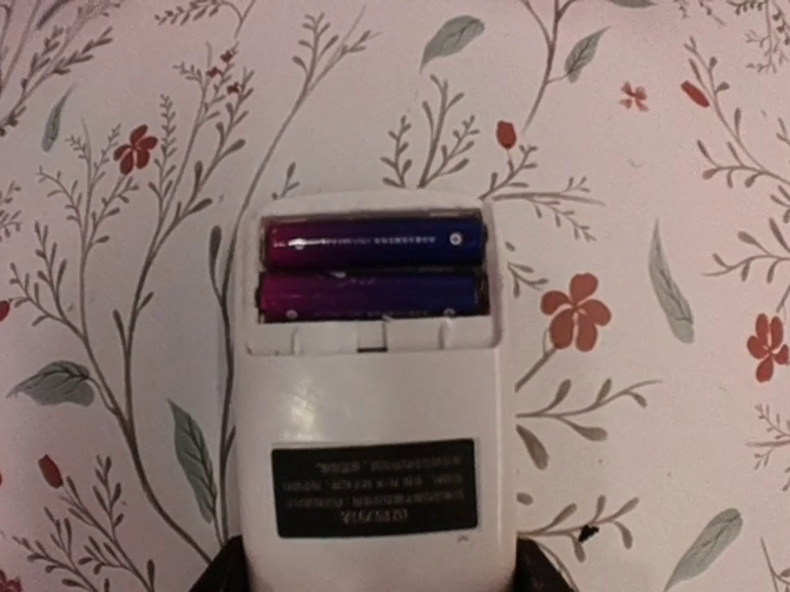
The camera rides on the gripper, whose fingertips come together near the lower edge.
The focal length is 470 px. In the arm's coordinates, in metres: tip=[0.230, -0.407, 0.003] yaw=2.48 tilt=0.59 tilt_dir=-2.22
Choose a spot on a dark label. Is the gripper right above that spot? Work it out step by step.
Dark label: pixel (408, 487)
Spot straight below the gripper: (383, 564)
Gap right in the image ≈ 0.005 m
Gap up in the image ≈ 0.021 m
Image right, in the arm's axes = (cos(yaw), sin(yaw)) = (cos(2.48), sin(2.48)) = (-0.789, 0.614)
Image up, in the arm's axes = (-sin(yaw), cos(yaw)) = (-0.614, -0.789)
Move = gap right × image right + gap up × image up = 0.005 × (-0.789, 0.614) + 0.021 × (-0.614, -0.789) = (-0.017, -0.013) m
Target = tip + move = (0.230, -0.407) + (-0.017, -0.013) = (0.213, -0.420) m
Length of the move = √((-0.017)² + (-0.013)²) = 0.021 m
Lined up (within 0.02 m)? 0.021 ≥ 0.02, so no
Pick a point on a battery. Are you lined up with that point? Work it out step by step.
Battery: pixel (451, 241)
Spot straight below the gripper: (383, 564)
Gap right in the image ≈ 0.014 m
Gap up in the image ≈ 0.067 m
Image right, in the arm's axes = (cos(yaw), sin(yaw)) = (cos(2.48), sin(2.48)) = (-0.789, 0.614)
Image up, in the arm's axes = (-sin(yaw), cos(yaw)) = (-0.614, -0.789)
Move = gap right × image right + gap up × image up = 0.014 × (-0.789, 0.614) + 0.067 × (-0.614, -0.789) = (-0.052, -0.044) m
Target = tip + move = (0.230, -0.407) + (-0.052, -0.044) = (0.178, -0.451) m
Length of the move = √((-0.052)² + (-0.044)²) = 0.068 m
Lined up (within 0.02 m)? 0.068 ≥ 0.02, so no
